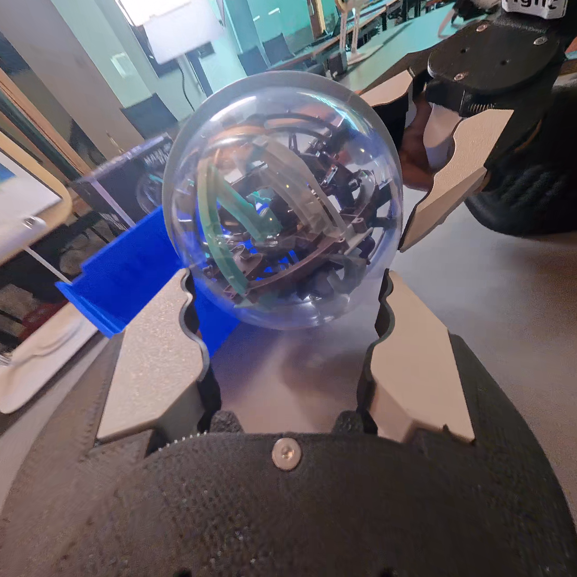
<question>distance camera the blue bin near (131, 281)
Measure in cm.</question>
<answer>Around 36.6 cm.</answer>
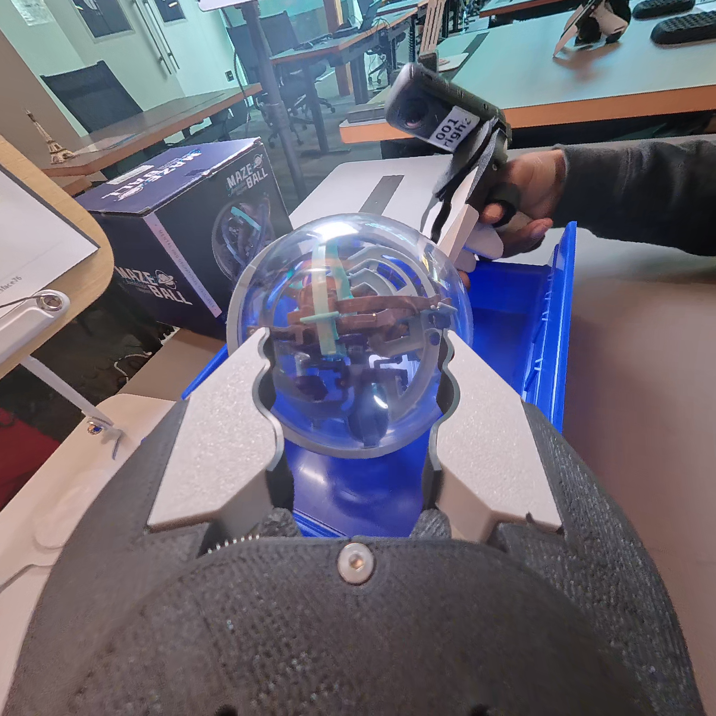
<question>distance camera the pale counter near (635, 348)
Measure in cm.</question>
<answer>Around 27.2 cm.</answer>
